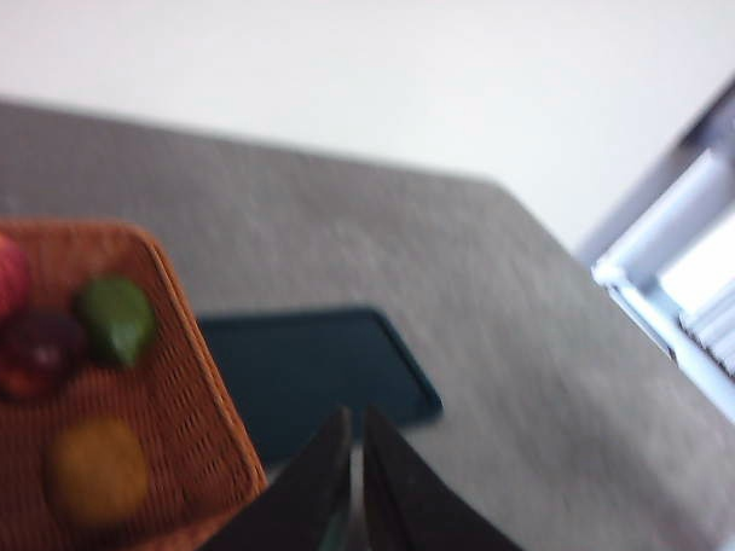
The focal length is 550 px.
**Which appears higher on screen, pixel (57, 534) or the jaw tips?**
the jaw tips

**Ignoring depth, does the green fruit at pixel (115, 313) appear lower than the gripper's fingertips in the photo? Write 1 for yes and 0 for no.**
0

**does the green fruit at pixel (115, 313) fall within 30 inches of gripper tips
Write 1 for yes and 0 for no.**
1

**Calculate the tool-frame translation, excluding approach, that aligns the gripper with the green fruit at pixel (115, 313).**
left 7.1 inches; down 3.5 inches

